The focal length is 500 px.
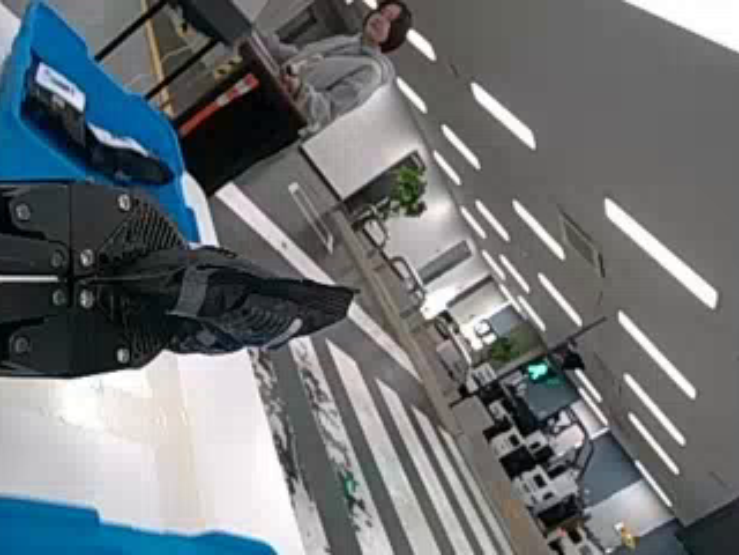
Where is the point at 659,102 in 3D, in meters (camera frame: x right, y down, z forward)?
(1.781, -1.077, 3.163)

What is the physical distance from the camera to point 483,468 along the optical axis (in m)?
6.939

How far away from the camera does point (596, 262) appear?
5.987 meters

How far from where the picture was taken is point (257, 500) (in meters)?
0.511

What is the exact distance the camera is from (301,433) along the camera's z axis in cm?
258.9

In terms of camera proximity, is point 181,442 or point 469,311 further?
point 469,311

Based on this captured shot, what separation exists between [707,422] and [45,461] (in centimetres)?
716.4

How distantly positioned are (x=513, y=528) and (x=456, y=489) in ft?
6.456

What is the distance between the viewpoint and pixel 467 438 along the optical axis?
6.910m

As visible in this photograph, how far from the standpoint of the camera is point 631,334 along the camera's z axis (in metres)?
6.382

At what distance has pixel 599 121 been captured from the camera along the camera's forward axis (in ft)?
13.143

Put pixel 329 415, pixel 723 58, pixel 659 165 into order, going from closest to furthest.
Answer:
pixel 723 58 < pixel 329 415 < pixel 659 165

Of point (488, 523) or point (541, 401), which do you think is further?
point (541, 401)

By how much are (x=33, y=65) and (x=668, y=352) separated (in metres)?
6.451

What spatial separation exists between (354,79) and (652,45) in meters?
1.795

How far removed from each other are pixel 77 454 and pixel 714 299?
4.627 m

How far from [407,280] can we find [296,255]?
3.473 meters

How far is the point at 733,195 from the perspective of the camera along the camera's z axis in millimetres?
3057

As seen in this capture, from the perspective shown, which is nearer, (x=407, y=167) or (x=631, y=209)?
(x=631, y=209)

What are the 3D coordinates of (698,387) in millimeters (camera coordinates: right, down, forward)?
(3529, 1181, 5554)

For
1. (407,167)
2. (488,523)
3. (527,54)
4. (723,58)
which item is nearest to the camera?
(723,58)

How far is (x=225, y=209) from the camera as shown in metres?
3.853

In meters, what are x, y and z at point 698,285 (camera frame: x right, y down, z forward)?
(2.584, 0.063, 4.064)
